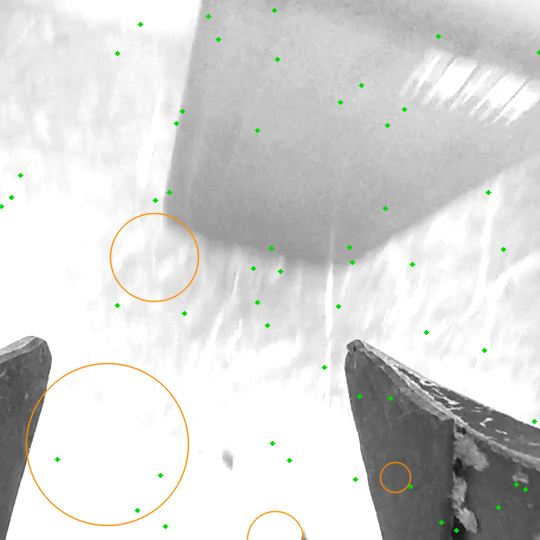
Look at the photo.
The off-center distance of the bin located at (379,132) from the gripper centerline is eleven centimetres to the right.
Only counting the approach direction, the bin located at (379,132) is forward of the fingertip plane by twenty-two centimetres.
